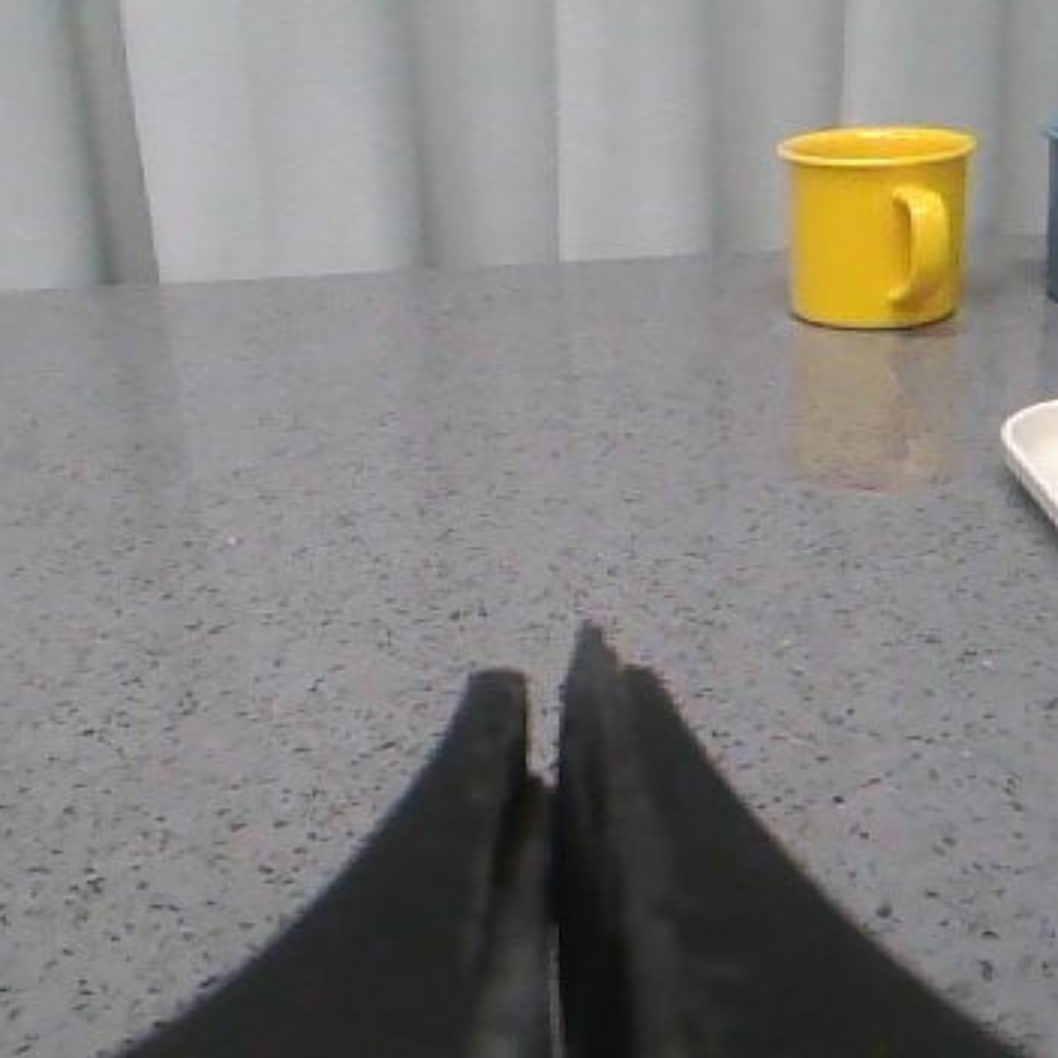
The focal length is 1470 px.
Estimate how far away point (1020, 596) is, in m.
0.357
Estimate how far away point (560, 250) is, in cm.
73.6
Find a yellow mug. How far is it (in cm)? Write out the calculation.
Location: (879, 190)
Endpoints: (795, 226), (963, 226)
Span in the image = 963 − 795 = 168 px
Real span ≈ 6.5 cm
Distance = focal length × real span ÷ span in the image = 1470 × 6.5 ÷ 168 = 56.9 cm
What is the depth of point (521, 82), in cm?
71.6
